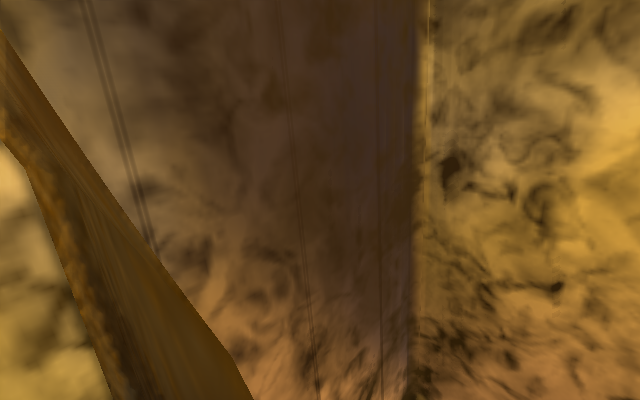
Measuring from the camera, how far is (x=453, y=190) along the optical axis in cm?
25.4

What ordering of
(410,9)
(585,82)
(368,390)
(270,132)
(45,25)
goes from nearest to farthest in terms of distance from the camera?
1. (45,25)
2. (270,132)
3. (585,82)
4. (410,9)
5. (368,390)

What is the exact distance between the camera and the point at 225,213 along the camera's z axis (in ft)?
0.49

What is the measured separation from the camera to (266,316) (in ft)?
0.58

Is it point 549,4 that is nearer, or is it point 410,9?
point 549,4

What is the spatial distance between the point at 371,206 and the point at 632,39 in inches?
6.72

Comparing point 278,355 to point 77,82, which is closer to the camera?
point 77,82

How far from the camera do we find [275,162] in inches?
6.44

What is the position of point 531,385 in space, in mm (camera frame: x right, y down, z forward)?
(174, 153, 250)

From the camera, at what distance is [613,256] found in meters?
0.19

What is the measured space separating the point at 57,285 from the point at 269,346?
115 millimetres

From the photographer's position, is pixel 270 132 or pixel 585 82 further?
pixel 585 82

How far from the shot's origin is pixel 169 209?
13.0cm

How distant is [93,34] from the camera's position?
0.10 meters

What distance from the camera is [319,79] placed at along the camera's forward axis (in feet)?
0.57

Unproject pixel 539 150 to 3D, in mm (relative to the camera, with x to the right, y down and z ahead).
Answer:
(147, -33, 203)

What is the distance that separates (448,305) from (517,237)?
0.318ft

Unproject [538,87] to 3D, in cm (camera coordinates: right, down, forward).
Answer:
(14.0, -7.2, 19.5)

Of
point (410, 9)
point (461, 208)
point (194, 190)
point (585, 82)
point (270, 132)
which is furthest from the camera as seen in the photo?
point (461, 208)

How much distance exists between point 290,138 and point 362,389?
0.23 m

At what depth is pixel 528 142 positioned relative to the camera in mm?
207

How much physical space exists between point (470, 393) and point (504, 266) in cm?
14.7

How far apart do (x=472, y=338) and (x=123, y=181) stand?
30.1 centimetres
